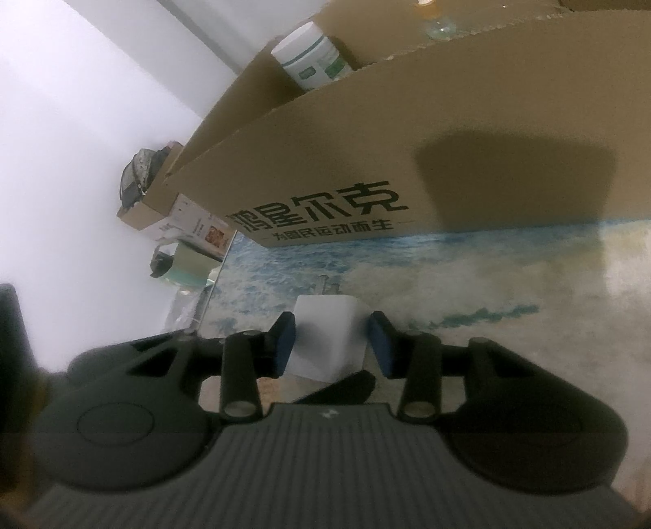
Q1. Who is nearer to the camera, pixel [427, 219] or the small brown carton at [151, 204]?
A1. The nearer one is pixel [427, 219].

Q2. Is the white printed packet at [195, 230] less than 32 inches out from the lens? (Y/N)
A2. N.

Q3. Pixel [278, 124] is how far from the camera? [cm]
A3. Somewhere near 12.2 centimeters.

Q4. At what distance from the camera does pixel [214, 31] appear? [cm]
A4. The camera is 89.5 centimeters from pixel [214, 31].

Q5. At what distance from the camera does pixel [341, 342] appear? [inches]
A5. Close to 5.1 inches.

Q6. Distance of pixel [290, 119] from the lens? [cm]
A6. Approximately 11.8 centimeters.

